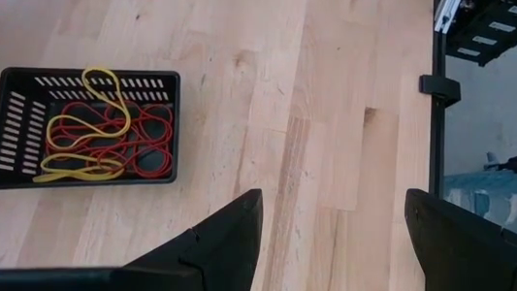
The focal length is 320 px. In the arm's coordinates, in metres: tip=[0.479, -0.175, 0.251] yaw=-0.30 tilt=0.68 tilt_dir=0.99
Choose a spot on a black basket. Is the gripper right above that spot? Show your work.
Black basket: pixel (37, 91)
Spot straight below the gripper: (264, 229)
Gap right in the picture ≈ -0.233 m
Gap up in the picture ≈ 0.129 m
Picture right, in the arm's axes = (cos(yaw), sin(yaw)) = (cos(-0.30), sin(-0.30)) = (0.955, -0.296)
Picture up, in the arm's axes = (-sin(yaw), cos(yaw)) = (0.296, 0.955)
Move = gap right × picture right + gap up × picture up = -0.233 × (0.955, -0.296) + 0.129 × (0.296, 0.955) = (-0.184, 0.192) m
New position = tip + move = (0.479, -0.175) + (-0.184, 0.192) = (0.295, 0.017) m
Distance to move = √((-0.184)² + 0.192²) = 0.266 m
Lined up (within 0.02 m)? 0.266 ≥ 0.02, so no
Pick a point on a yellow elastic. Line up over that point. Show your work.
Yellow elastic: pixel (98, 172)
Spot straight below the gripper: (264, 229)
Gap right in the picture ≈ -0.174 m
Gap up in the picture ≈ 0.055 m
Picture right, in the arm's axes = (cos(yaw), sin(yaw)) = (cos(-0.30), sin(-0.30)) = (0.955, -0.296)
Picture up, in the arm's axes = (-sin(yaw), cos(yaw)) = (0.296, 0.955)
Move = gap right × picture right + gap up × picture up = -0.174 × (0.955, -0.296) + 0.055 × (0.296, 0.955) = (-0.150, 0.104) m
New position = tip + move = (0.479, -0.175) + (-0.150, 0.104) = (0.329, -0.071) m
Distance to move = √((-0.150)² + 0.104²) = 0.183 m
Lined up before moving (within 0.02 m)? 0.183 ≥ 0.02, so no
